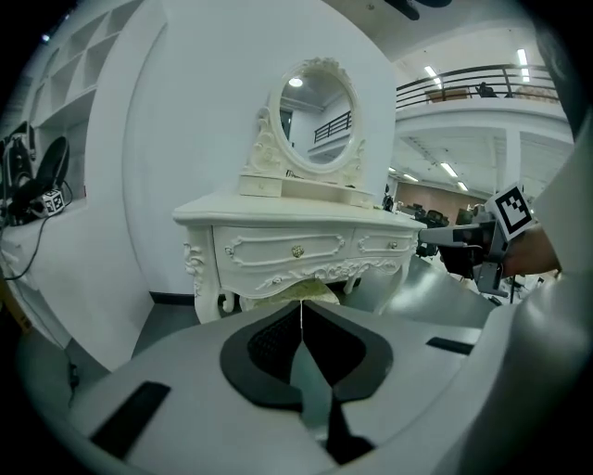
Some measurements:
[request] Depth reading at the stool near (294,291)? I need it in m. Round it. Just the number.
[reply] 0.52
[request] what is distance of the point at (233,238) to the camera
I need it in m. Round it. Just the number.
[reply] 0.29
[request] Does the camera see the point at (247,247) at a greater distance than the point at (346,241)? Answer yes or no.
[reply] No.
[request] distance the point at (295,234) and the stool near (294,291)
I need it in m. Round it. Just the number.
[reply] 0.29
[request] the point at (240,282) vs the point at (337,211), which is further away
[reply] point at (337,211)
[request] Which one's further back, the point at (295,234) or the point at (297,154)?
[reply] point at (297,154)
[request] Quick check: how far is the point at (233,238) from the point at (297,154)? I need it in m. Round it. Just the number.
[reply] 0.53
[request] The point at (346,241) and the point at (247,247): distance? I need it in m. Round it. Just the number.
[reply] 0.29
